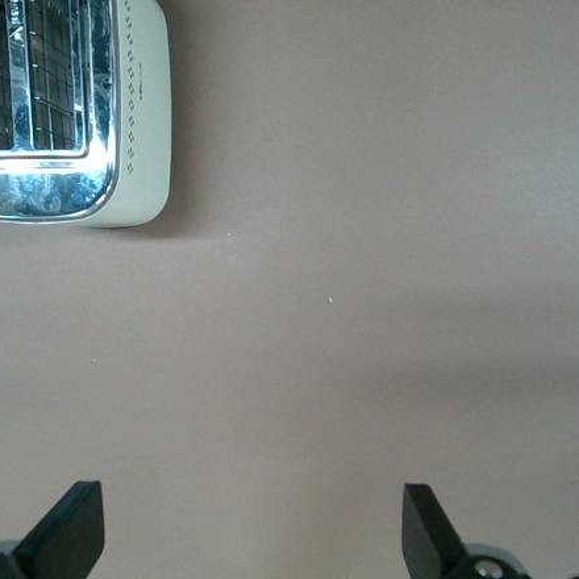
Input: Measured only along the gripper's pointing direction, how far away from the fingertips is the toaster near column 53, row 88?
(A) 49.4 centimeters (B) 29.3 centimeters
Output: (B)
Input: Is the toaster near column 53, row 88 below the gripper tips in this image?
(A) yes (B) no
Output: (B)
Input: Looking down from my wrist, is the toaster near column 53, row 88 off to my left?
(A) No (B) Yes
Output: (B)
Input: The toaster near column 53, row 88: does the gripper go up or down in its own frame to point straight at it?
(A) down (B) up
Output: (B)
